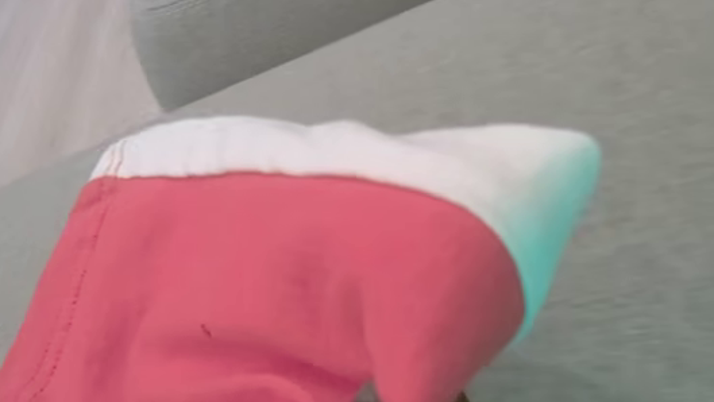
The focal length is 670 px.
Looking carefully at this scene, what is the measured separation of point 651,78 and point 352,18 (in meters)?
0.286

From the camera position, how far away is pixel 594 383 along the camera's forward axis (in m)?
0.156

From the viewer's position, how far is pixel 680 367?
14.9 cm

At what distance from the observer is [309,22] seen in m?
0.478

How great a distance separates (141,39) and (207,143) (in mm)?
389

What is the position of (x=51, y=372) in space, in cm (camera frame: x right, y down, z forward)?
(-7.9, 4.4, 17.0)

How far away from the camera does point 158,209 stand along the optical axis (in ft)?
0.583

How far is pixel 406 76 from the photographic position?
0.272 meters

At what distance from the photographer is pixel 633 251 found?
0.173 m

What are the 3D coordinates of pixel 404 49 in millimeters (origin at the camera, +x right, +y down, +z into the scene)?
(20, -60, 289)

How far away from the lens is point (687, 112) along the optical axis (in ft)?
0.637

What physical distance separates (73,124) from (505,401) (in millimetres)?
1179

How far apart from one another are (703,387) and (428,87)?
0.153 m

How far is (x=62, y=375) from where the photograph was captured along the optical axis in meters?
0.167

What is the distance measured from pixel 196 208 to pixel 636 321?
0.113 meters

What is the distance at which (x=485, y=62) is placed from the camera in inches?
10.03

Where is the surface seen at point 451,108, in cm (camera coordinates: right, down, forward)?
(3.4, -3.2, 24.6)

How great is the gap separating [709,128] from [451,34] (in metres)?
0.118
